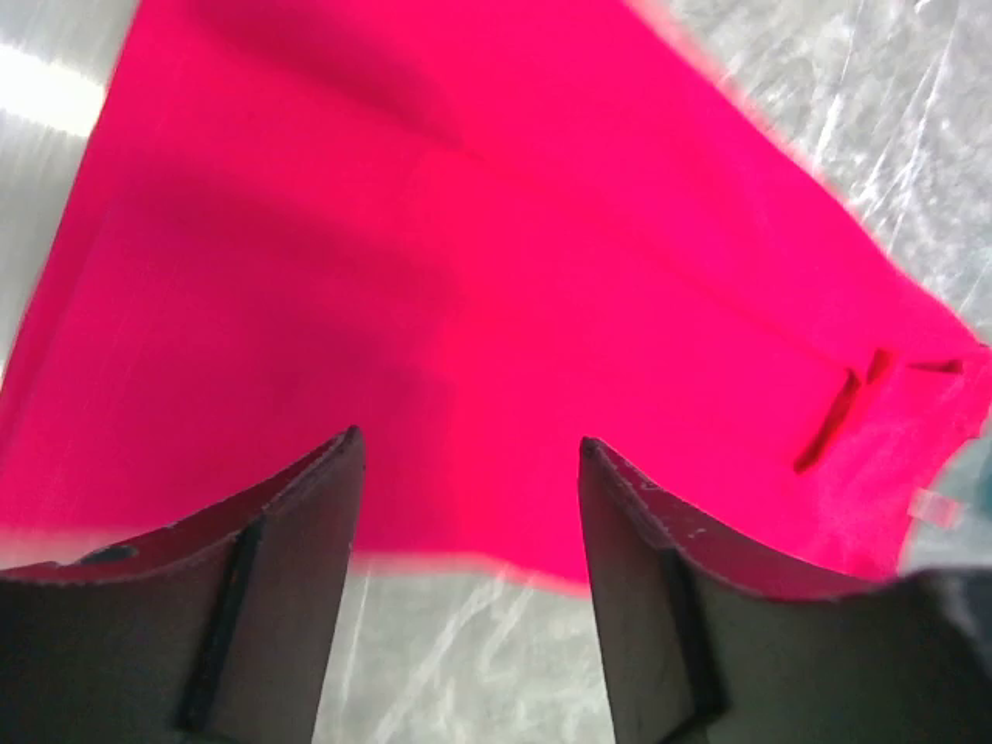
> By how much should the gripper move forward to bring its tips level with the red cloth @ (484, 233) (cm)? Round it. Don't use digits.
Eleven centimetres.
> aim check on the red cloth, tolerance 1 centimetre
No.
